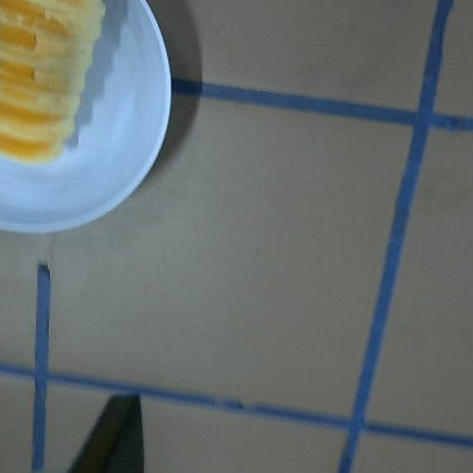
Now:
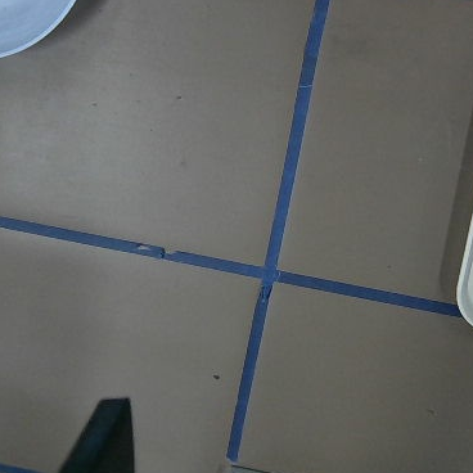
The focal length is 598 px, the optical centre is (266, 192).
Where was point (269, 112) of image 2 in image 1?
[356, 266]
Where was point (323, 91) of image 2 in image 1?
[416, 244]
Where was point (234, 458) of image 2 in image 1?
out of view
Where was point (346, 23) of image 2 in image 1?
[442, 175]
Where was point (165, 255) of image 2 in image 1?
[242, 408]
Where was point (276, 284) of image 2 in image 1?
[364, 436]
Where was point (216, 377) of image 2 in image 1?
out of view
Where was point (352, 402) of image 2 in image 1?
out of view
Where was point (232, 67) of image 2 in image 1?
[315, 221]
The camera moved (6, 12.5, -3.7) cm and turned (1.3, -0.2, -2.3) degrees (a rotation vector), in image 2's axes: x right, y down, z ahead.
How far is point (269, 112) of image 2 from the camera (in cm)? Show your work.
Same point in image 1: (356, 266)
Lens distortion: small
Without the rotation = (356, 266) rotated by (-1.3, 0.2, 2.3) degrees = (355, 283)
Disparity in y = 283 − 112 = 171 px
Pixels from centre = 283 − 192 = 91 px
Depth = (focal length × move down − pixels from centre × move ahead) ÷ disparity = (598 × 12.5 − 91 × (-3.7)) ÷ 171 = (7475 − (-336.7)) ÷ 171 = 7811.7 ÷ 171 = 45.7 cm
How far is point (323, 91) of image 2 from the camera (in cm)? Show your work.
Same point in image 1: (416, 244)
Lens distortion: small
Without the rotation = (416, 244) rotated by (-1.3, 0.2, 2.3) degrees = (416, 264)
Disparity in y = 264 − 91 = 173 px
Pixels from centre = 264 − 192 = 72 px
Depth = (focal length × move down − pixels from centre × move ahead) ÷ disparity = (598 × 12.5 − 72 × (-3.7)) ÷ 173 = (7475 − (-266.4)) ÷ 173 = 7741.4 ÷ 173 = 44.7 cm
